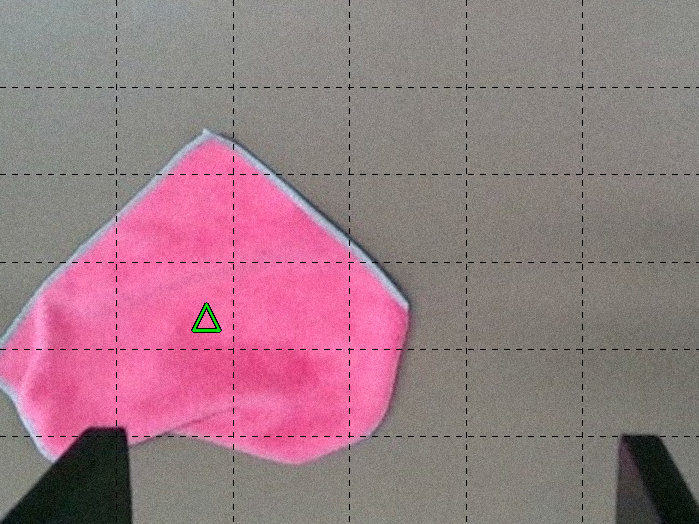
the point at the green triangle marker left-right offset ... left by 14 centimetres
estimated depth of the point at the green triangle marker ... 55 centimetres
